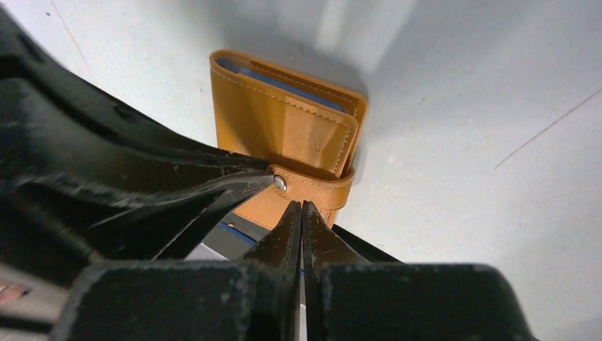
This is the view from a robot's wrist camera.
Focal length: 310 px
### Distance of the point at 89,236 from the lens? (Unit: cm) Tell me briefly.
7.6 centimetres.

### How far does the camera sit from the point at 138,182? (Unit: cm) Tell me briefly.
Estimated at 8.2 centimetres.

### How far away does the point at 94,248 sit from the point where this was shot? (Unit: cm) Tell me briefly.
Close to 7.8 centimetres.

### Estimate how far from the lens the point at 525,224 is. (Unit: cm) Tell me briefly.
Close to 13.8 centimetres.

